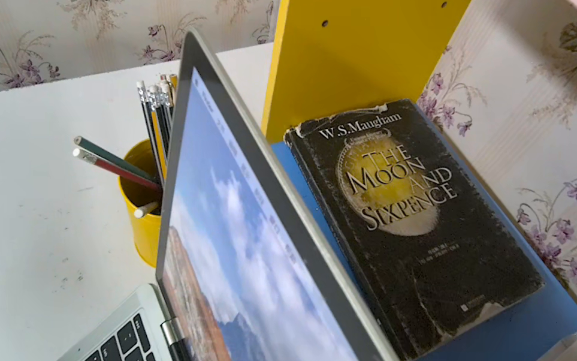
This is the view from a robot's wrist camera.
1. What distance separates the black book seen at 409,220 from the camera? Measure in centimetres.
35.8 centimetres.
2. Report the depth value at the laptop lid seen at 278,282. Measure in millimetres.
142 millimetres.
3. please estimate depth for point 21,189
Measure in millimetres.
487 millimetres.
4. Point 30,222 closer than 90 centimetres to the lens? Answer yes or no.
Yes.
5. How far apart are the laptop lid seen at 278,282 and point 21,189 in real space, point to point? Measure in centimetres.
46.8 centimetres.
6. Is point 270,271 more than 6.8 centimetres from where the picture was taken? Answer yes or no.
Yes.
